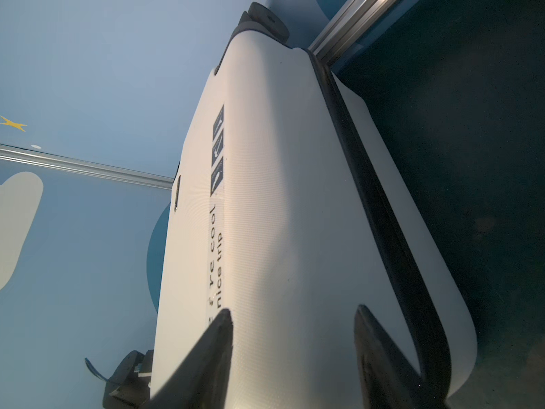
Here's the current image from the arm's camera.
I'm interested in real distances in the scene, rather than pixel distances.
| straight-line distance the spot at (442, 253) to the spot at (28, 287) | 38.1 in. |
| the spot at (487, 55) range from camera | 8.0 in. |
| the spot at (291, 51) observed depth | 8.4 in. |
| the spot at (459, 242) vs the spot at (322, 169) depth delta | 2.3 in. |
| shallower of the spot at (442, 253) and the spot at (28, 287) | The spot at (442, 253). |
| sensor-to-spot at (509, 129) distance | 7.3 in. |
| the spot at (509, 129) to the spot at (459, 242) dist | 4.0 in. |
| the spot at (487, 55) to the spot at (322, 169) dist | 8.6 in. |
